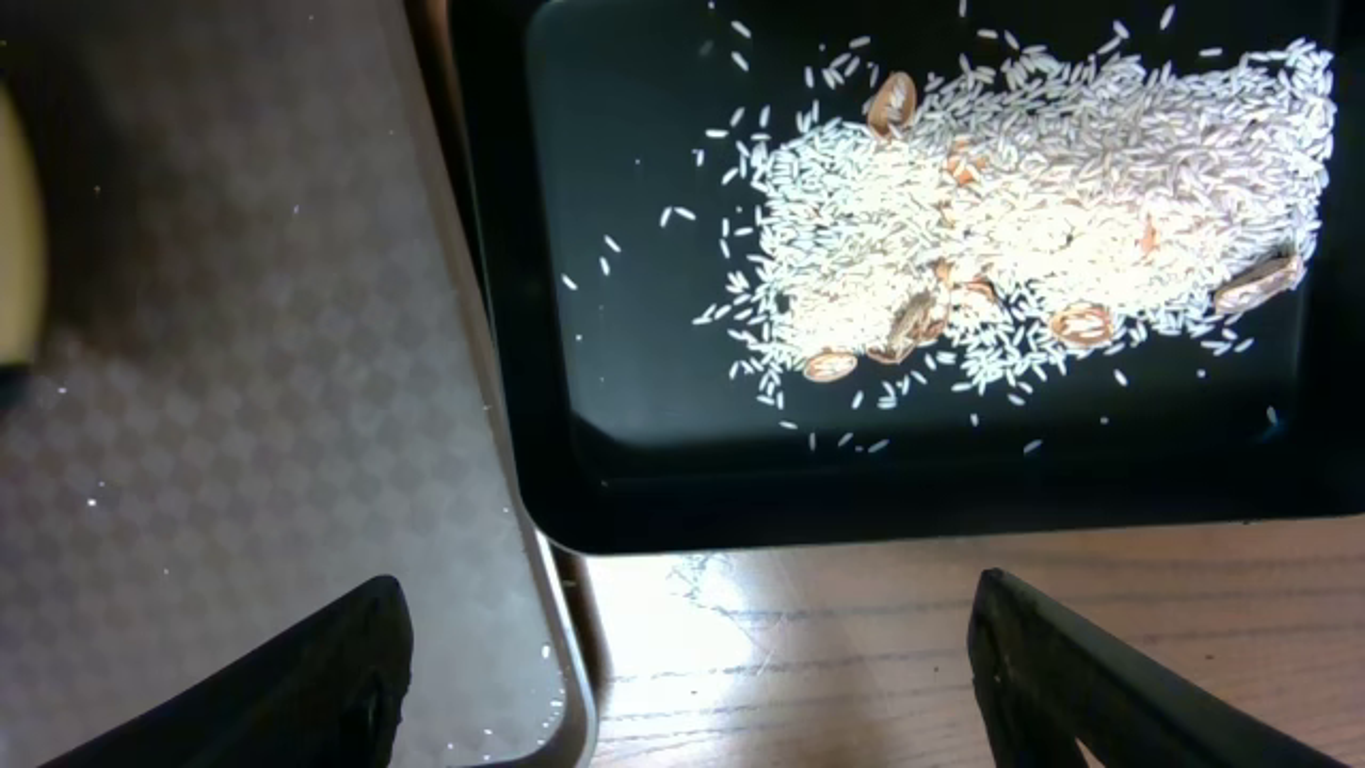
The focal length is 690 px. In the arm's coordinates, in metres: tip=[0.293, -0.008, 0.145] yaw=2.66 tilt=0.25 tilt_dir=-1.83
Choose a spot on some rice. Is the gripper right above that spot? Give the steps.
Rice: at (1024, 193)
Spot straight below the gripper: (703, 399)
Error right in the picture ≈ 0.102 m
Error up in the picture ≈ 0.070 m
Picture right, in the arm's axes = (cos(yaw), sin(yaw)) = (cos(2.66), sin(2.66)) = (-0.886, 0.463)
Picture up, in the arm's axes = (-sin(yaw), cos(yaw)) = (-0.463, -0.886)
Move = error right × picture right + error up × picture up = 0.102 × (-0.886, 0.463) + 0.070 × (-0.463, -0.886) = (-0.123, -0.015) m
Target = tip + move = (0.293, -0.008) + (-0.123, -0.015) = (0.170, -0.023) m
Length of the move = √((-0.123)² + (-0.015)²) = 0.124 m
Lined up (within 0.02 m)? 0.124 ≥ 0.02, so no
